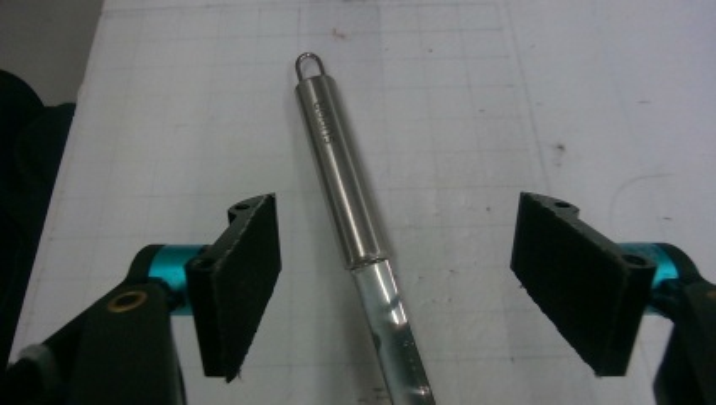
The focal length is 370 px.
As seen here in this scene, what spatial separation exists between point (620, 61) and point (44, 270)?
314 mm

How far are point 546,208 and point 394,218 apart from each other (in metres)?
0.089

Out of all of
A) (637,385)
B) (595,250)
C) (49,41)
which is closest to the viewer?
(595,250)

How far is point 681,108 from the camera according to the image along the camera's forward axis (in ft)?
0.635

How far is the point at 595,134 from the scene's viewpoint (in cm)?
18.9

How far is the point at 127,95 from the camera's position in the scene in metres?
0.200

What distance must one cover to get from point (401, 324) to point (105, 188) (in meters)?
0.158

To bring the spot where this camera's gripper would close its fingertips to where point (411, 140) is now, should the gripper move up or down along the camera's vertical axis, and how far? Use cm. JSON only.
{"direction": "up", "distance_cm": 3.8}

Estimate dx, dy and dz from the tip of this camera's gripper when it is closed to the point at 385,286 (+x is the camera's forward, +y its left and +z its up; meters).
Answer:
(0.040, -0.003, -0.028)

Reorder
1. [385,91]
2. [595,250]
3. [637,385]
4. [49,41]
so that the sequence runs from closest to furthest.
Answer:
[595,250]
[637,385]
[385,91]
[49,41]

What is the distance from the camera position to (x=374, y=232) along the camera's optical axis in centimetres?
15.7

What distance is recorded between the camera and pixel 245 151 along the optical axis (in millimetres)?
187

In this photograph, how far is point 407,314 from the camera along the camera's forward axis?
16.0cm

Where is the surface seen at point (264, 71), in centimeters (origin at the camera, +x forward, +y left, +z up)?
(20.4, 5.2, 7.2)

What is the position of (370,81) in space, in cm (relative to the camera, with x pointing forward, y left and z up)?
(20.1, -0.7, 6.6)

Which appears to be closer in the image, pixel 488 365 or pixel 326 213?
pixel 488 365

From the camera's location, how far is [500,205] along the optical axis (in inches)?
6.95

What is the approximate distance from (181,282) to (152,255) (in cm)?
1.0

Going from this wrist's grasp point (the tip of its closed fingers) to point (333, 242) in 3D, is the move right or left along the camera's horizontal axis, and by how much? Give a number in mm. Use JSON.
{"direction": "left", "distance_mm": 20}

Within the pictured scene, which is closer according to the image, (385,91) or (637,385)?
(637,385)

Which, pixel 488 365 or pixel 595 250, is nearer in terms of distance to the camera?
pixel 595 250

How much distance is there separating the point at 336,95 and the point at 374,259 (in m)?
0.085

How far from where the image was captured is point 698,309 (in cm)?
6.2

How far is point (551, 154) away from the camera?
18.5 centimetres

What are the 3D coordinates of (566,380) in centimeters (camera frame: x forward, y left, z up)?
(15.1, -8.6, -7.4)

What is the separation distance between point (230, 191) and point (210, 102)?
55mm

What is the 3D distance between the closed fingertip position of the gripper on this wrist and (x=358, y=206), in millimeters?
50
